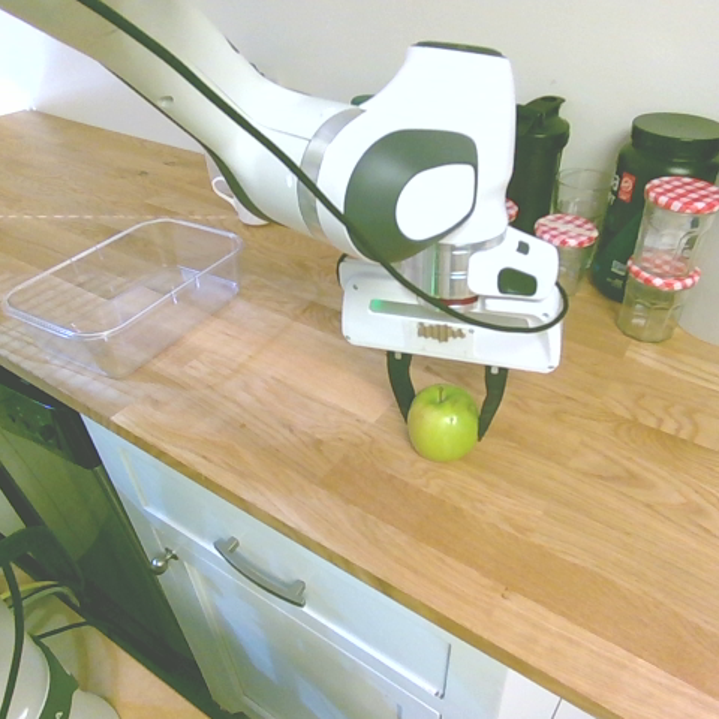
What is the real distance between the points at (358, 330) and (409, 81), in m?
0.23
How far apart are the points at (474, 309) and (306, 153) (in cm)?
19.8
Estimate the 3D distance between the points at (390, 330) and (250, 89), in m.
0.23
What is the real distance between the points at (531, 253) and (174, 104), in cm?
27.8
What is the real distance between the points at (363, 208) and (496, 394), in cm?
25.9
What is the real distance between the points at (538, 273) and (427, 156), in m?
0.15
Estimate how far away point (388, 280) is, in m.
0.51
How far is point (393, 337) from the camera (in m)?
0.54
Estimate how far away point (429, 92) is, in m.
0.37
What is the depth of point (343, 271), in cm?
53.4
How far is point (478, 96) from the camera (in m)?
0.39
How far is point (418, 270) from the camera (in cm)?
46.9
